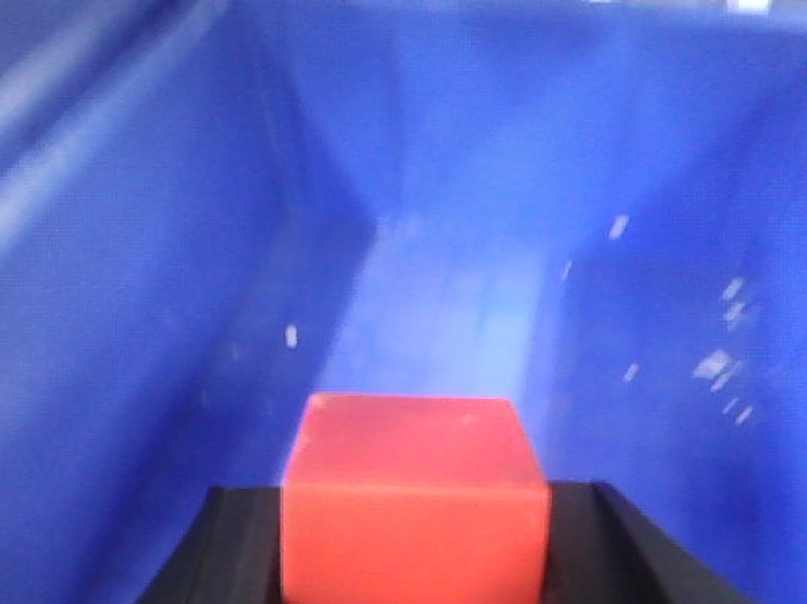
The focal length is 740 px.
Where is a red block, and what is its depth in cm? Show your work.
Position in the image: (417, 495)
Edge pixels: (283, 549), (545, 554)
Span in the image = sqrt((545 - 283)^2 + (554 - 549)^2) = 262 px
Physical span: about 3.4 cm
Distance = focal length * physical span / span in the image = 740 * 3.4 / 262 = 9.6 cm
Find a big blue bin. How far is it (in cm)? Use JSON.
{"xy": [602, 216], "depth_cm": 47.8}
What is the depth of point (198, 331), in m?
0.43
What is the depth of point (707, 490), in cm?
38.0
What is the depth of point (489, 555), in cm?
9.7
